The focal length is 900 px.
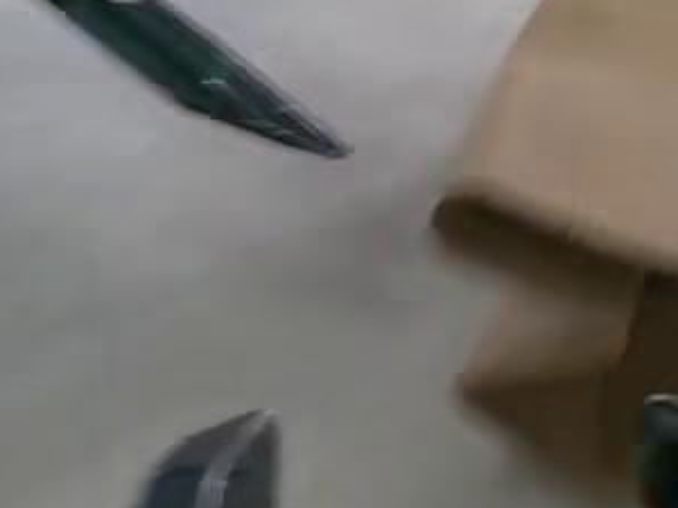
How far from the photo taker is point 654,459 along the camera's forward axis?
0.093 meters

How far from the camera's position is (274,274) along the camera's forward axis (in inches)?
8.97

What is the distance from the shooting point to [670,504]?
0.296ft

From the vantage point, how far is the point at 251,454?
83 mm

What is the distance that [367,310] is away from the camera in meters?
0.219
